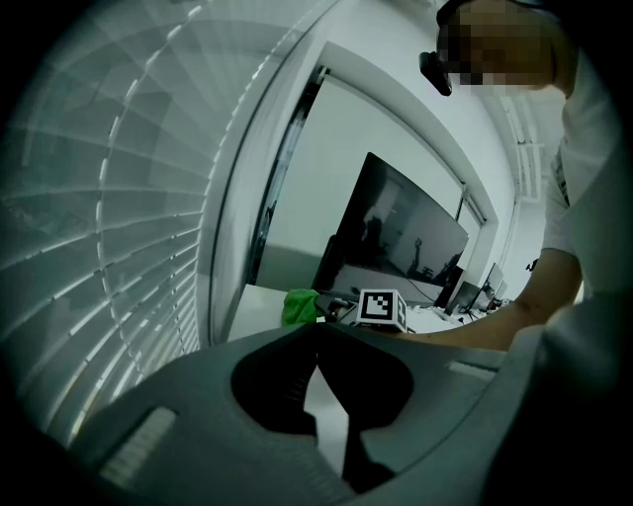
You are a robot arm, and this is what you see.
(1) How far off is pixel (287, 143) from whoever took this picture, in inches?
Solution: Roughly 23.7 in.
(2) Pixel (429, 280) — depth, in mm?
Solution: Roughly 501 mm.
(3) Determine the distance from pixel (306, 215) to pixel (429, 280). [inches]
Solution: Roughly 22.5 in.
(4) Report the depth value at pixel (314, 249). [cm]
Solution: Roughly 67.9 cm.
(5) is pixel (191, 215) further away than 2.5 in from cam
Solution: Yes.
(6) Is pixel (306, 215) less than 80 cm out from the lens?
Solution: Yes.
